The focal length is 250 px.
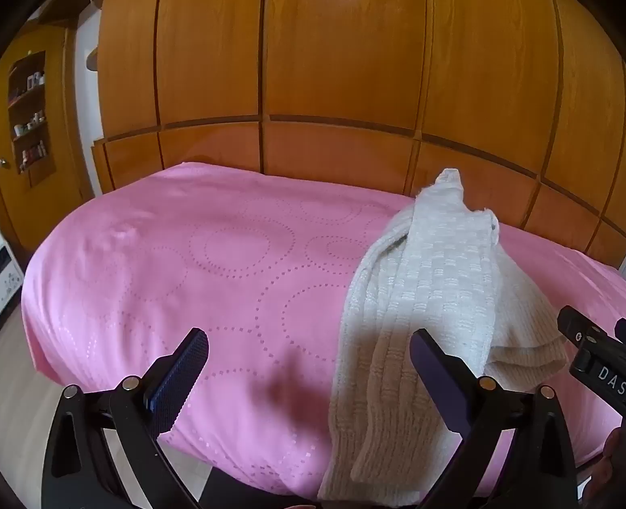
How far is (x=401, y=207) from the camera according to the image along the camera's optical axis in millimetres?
503

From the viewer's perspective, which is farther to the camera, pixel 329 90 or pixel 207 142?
pixel 207 142

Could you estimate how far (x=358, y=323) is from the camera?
0.737ft

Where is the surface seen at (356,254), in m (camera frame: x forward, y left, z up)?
(0.335, -0.059, 0.001)

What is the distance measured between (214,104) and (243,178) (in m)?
0.23

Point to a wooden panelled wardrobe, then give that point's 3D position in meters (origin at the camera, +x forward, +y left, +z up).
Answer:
(330, 74), at (0.453, -0.041, 0.408)

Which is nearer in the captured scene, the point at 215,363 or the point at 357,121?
the point at 215,363

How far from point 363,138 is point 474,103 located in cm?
29.7

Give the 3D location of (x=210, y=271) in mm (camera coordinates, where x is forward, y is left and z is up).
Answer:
(287, 126, -20)

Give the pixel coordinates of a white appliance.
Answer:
(0, 276)

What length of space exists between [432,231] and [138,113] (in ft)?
2.90

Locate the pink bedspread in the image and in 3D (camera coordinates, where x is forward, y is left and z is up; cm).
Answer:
[189,268], at (28.7, 15.7, -1.7)

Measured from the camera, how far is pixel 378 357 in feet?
0.63

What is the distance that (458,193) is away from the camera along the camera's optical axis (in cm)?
43.4

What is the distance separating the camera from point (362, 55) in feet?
1.34

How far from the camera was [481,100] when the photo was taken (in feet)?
1.27

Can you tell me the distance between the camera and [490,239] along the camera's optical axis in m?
0.28

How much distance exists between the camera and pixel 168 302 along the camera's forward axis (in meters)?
0.24

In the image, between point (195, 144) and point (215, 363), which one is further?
point (195, 144)

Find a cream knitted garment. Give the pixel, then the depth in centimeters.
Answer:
(427, 292), 23.7 centimeters

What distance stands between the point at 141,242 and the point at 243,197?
0.22m
